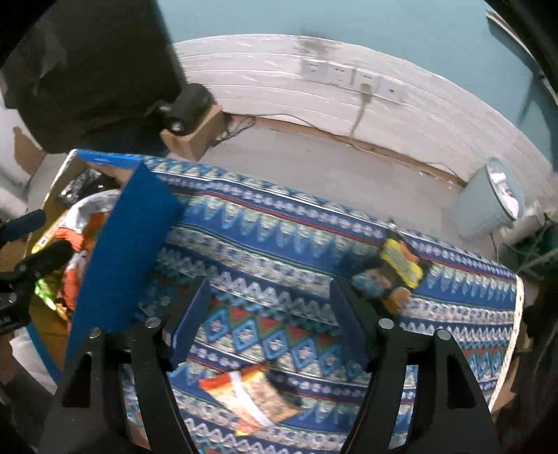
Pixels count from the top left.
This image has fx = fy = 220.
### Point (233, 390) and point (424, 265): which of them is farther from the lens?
Point (424, 265).

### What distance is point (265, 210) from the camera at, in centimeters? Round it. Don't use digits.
Twenty-seven centimetres.

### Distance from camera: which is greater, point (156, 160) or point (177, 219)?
Point (156, 160).

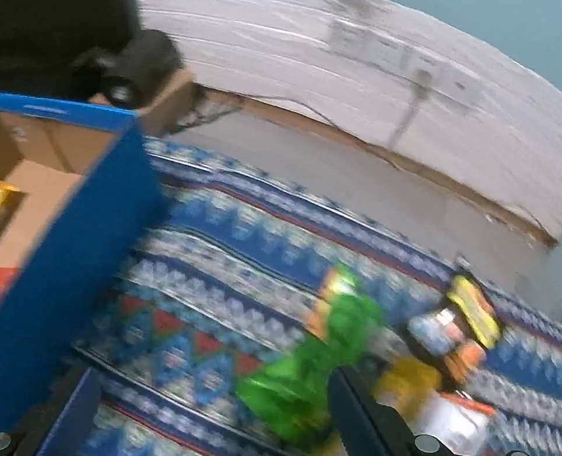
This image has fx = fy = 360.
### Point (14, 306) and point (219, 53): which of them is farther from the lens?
Point (219, 53).

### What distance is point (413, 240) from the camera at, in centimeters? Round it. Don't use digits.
Thirty-three centimetres.

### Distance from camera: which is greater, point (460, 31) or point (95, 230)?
Point (460, 31).

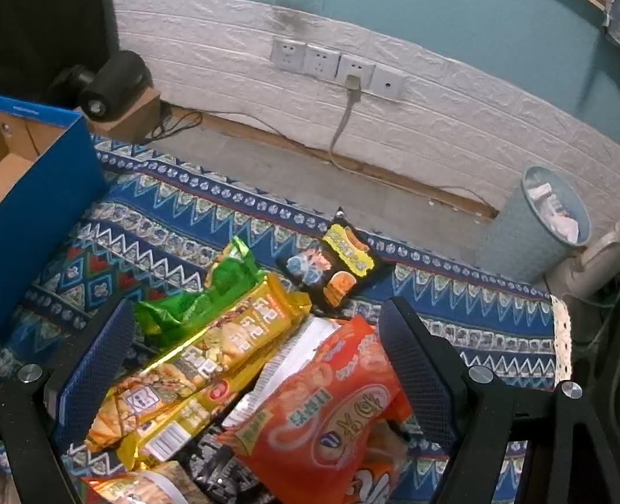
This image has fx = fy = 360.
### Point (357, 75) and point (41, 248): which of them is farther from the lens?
Point (357, 75).

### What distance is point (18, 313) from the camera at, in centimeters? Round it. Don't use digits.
Twenty-seven centimetres.

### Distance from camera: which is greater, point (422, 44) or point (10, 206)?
Point (422, 44).

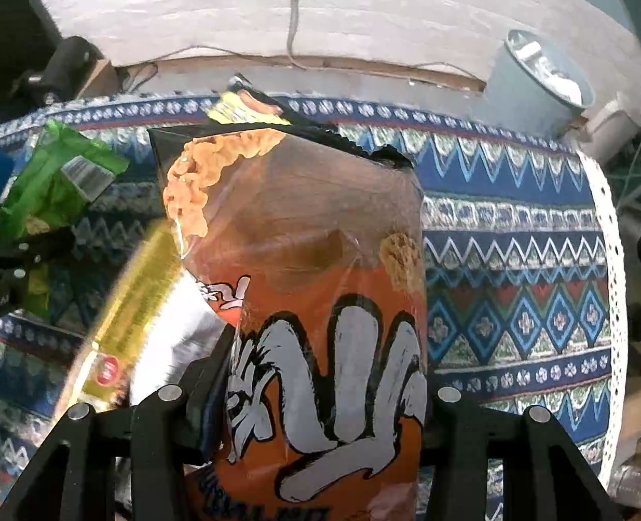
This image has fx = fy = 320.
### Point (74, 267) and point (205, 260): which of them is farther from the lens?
Point (74, 267).

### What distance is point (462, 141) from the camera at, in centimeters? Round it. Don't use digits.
Twenty-two centimetres.

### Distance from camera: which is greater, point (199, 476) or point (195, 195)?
Point (195, 195).

